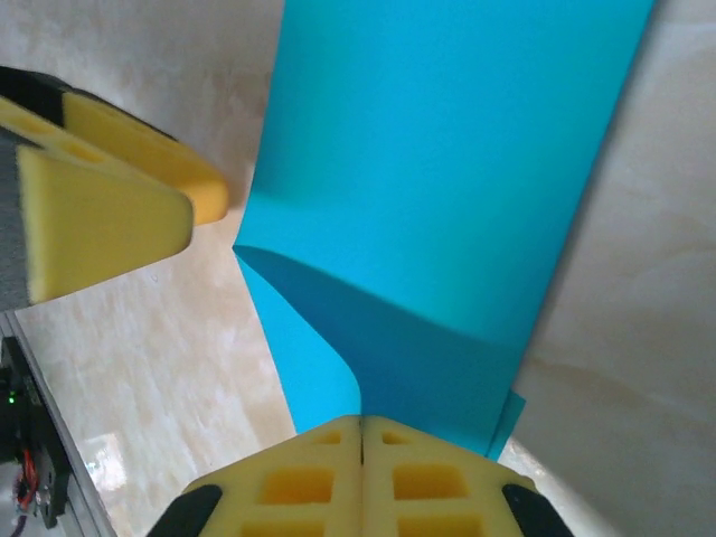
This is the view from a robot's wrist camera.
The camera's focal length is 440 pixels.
the point at (134, 30) or the point at (388, 267) farther away - The point at (134, 30)
camera distance the point at (223, 160) minus the point at (404, 412) - 5.8cm
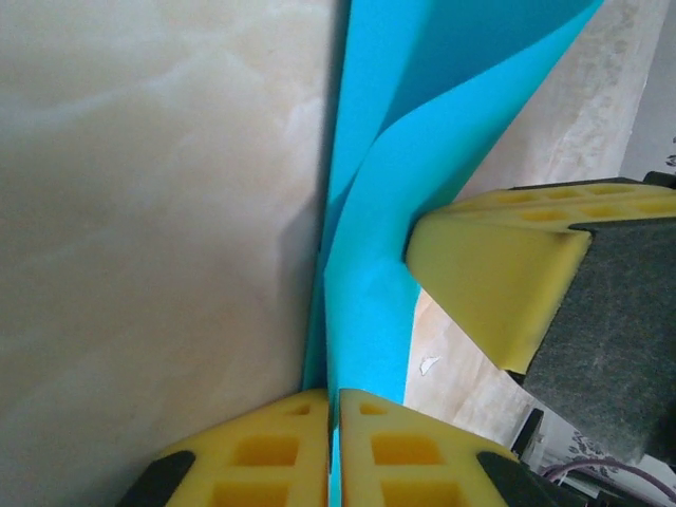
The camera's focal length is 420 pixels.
the point at (310, 217) or the point at (617, 141) farther away - The point at (617, 141)
camera distance the point at (471, 420) minus the point at (396, 57) - 15.0cm
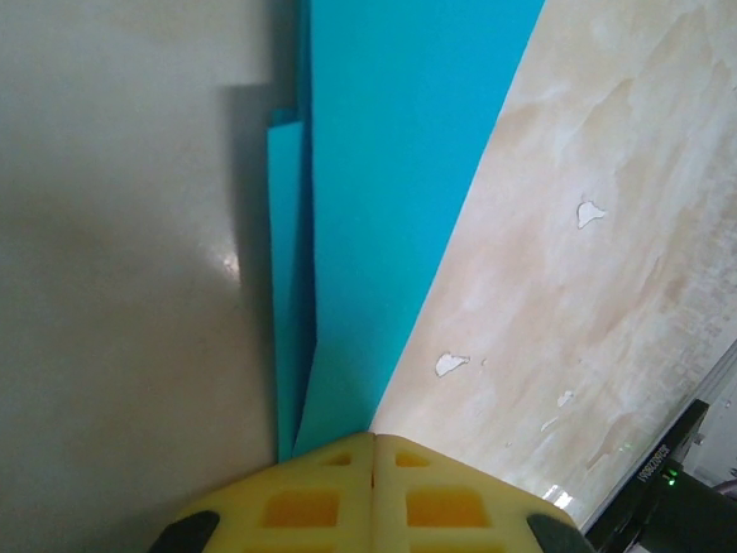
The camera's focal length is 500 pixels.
the point at (582, 118) or the point at (702, 489) farther away - The point at (702, 489)
camera distance the point at (646, 248) minus the point at (422, 312) - 7.1cm
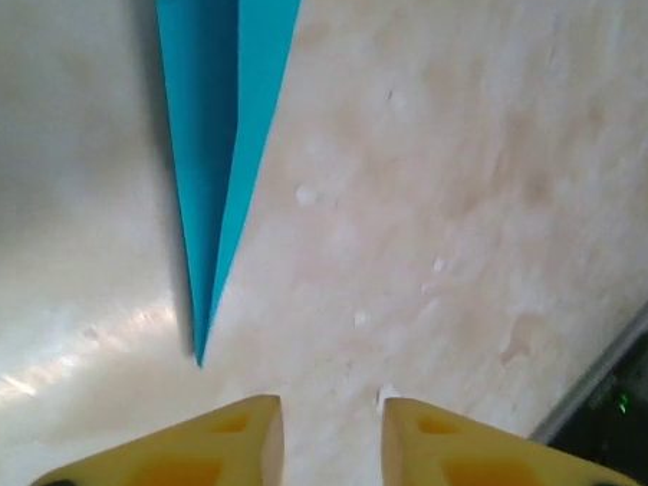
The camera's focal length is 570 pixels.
the point at (104, 285) or the point at (471, 120) farther away - The point at (471, 120)
camera distance the point at (611, 355) minus the point at (171, 271) - 26.2cm
